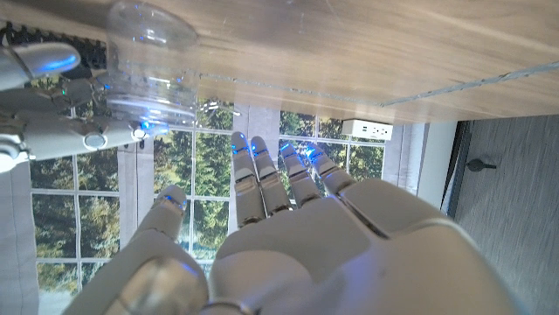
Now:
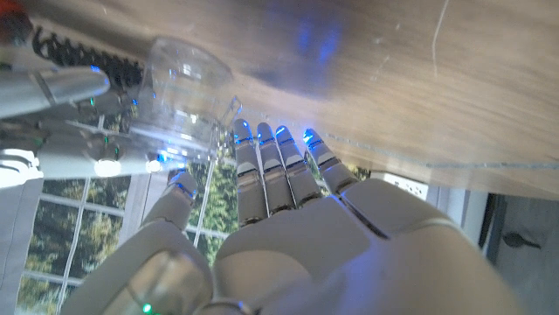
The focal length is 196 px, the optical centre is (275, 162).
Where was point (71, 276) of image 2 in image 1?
[83, 256]
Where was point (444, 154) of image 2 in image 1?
[387, 92]
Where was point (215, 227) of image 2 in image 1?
[207, 193]
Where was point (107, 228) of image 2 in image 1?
[106, 210]
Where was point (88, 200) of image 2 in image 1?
[81, 188]
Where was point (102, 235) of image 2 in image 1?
[103, 217]
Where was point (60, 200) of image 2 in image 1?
[53, 192]
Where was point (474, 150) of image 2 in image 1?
[405, 84]
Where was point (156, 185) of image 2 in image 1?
[144, 165]
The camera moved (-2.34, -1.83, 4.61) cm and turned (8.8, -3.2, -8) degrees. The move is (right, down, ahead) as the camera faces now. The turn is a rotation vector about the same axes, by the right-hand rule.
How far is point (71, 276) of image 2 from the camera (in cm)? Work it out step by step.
Same point in image 1: (83, 256)
Lens distortion: small, but non-square pixels can throw off triangulation
Depth ≈ 54.2 cm
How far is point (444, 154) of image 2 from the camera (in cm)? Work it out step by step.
Same point in image 1: (387, 92)
Lens distortion: small
Corrected for the turn = (387, 92) rotated by (-8.8, 3.2, 8) degrees = (404, 139)
Parallax in x = 404 - 444 = -40 px
Pixels from centre = 404 - 275 = 129 px
Depth = (focal length × move right - pixels from centre × move ahead) / parallax = (196 × (-2.34) - 129 × 4.61) / (-40) = (-458.64 - 594.69) / (-40) = -1053.33 / (-40) = 26.3 cm
